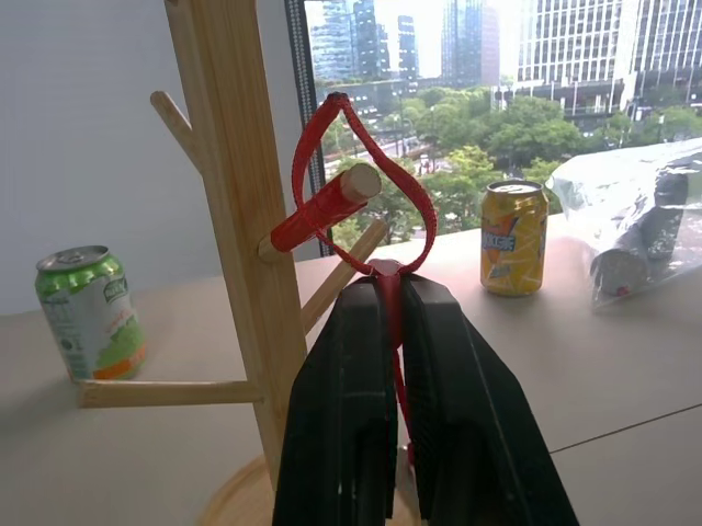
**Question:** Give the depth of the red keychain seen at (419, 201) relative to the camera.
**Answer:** 10.8 centimetres

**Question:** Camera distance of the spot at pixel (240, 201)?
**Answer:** 14.3 centimetres

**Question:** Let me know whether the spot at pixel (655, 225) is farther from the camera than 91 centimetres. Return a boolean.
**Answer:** false

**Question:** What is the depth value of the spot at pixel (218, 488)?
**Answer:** 26.3 centimetres

